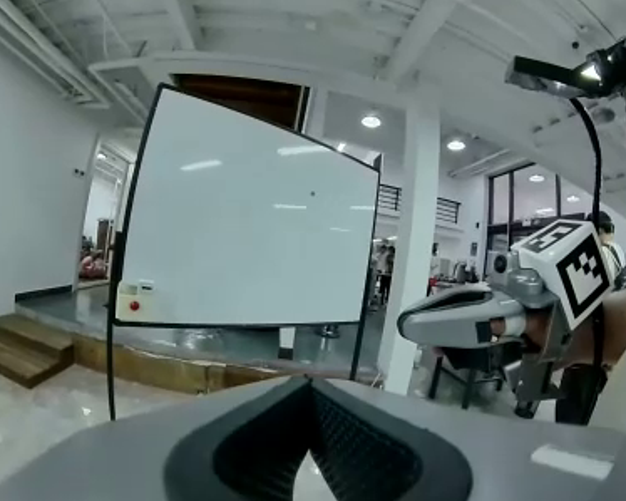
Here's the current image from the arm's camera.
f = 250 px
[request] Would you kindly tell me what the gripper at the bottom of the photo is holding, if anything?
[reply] Nothing; it appears empty.
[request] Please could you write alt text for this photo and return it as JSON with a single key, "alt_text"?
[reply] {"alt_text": "Wide-angle view from a gripper camera of a large whiteboard in a bright white room, with a second gripper device carrying a marker cube on the right."}
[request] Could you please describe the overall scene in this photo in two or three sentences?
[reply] The photo shows a bright indoor space with white walls, a white ceiling with exposed beams, and a large black-framed whiteboard standing in the middle. Wooden steps lead up to a raised floor area on the left, and a grey gripper device with a black-and-white marker cube on it is visible on the right. The dark-edged jaws of another gripper appear at the bottom of the view.
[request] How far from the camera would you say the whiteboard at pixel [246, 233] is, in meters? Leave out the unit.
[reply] 1.01
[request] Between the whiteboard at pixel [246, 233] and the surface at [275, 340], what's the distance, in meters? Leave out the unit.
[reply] 1.61
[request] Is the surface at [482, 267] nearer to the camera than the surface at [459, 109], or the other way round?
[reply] surface at [459, 109]
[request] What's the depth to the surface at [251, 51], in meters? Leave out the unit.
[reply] 1.81
